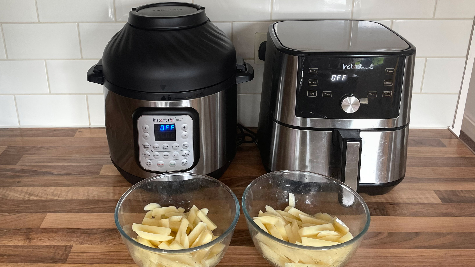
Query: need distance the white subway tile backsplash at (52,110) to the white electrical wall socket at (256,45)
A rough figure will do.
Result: About 0.6 m
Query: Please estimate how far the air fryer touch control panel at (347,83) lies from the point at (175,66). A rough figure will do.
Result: About 0.4 m
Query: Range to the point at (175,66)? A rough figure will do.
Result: About 1.2 m
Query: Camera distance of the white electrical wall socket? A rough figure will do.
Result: About 1.5 m
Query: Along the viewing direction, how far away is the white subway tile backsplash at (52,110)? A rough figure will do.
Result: About 1.6 m
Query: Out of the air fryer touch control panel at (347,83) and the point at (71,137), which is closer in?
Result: The air fryer touch control panel at (347,83)
